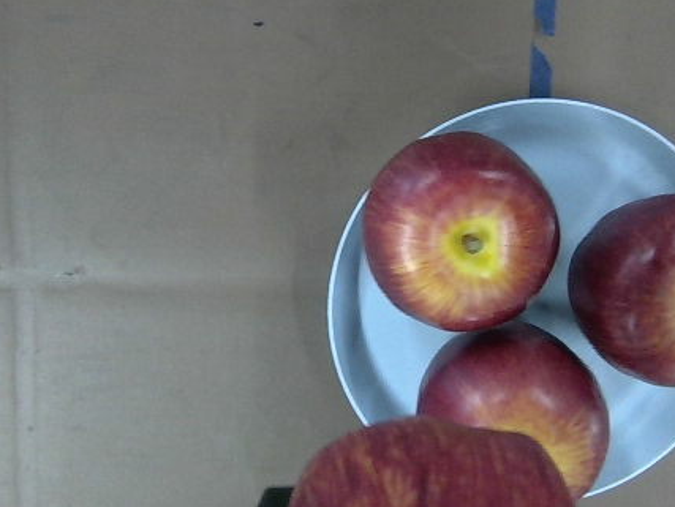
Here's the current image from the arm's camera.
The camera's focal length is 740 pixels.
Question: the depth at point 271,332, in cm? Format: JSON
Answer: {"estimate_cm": 34.3}

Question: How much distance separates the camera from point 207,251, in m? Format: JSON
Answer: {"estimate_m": 0.339}

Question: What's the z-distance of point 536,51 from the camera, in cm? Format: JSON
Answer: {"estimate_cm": 32.4}

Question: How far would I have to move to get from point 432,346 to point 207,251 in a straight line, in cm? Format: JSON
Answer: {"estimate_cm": 11.1}

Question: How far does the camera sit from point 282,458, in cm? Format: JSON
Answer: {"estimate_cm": 35.0}

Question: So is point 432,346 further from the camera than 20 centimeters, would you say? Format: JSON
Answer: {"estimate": true}

